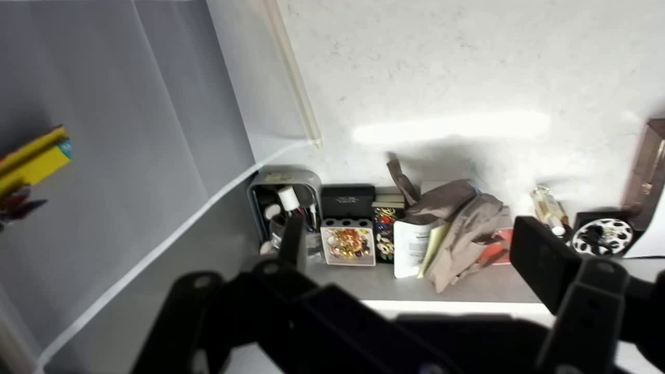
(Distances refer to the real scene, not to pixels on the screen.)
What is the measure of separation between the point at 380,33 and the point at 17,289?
56.3 cm

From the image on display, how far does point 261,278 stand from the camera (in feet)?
0.36

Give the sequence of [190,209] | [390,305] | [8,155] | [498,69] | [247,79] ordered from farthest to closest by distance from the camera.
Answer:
[390,305], [247,79], [498,69], [190,209], [8,155]

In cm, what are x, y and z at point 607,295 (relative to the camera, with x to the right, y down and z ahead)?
(6.8, 2.7, 9.5)

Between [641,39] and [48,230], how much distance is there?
2.621 ft

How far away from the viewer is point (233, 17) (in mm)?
638

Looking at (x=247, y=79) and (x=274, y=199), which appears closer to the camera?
(x=247, y=79)

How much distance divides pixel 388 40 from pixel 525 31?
0.21 meters

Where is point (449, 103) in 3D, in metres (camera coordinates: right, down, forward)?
(0.201, -0.149, 0.670)

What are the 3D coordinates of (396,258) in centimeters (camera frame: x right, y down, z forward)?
(12.6, 14.5, 78.6)

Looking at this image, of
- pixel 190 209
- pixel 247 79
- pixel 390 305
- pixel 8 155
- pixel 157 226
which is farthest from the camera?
pixel 390 305

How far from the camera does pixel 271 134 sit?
76.1 cm

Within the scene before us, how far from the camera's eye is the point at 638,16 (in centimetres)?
55.8

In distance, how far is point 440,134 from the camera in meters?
0.71

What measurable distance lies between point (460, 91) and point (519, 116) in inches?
4.55

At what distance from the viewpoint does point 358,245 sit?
32.35 inches

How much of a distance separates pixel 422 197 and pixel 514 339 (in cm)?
62.8

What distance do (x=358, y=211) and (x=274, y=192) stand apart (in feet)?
0.59

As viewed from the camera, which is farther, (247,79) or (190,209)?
(247,79)

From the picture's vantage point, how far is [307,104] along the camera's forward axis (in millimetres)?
709

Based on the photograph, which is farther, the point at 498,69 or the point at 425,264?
the point at 425,264

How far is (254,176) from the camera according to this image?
817mm

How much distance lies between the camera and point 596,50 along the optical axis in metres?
0.59
